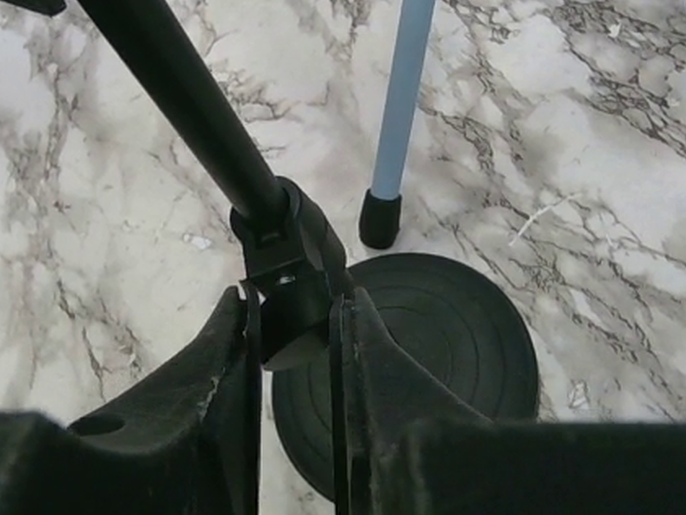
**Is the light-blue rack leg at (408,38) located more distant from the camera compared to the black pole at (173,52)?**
Yes.

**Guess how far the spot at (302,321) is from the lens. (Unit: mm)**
140 mm.

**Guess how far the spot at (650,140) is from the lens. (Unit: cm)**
29.1 cm.

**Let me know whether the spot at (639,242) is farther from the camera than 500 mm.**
No.

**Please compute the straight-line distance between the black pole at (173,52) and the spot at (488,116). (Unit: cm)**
24.5 cm.

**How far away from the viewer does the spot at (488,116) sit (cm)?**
32.5 cm.

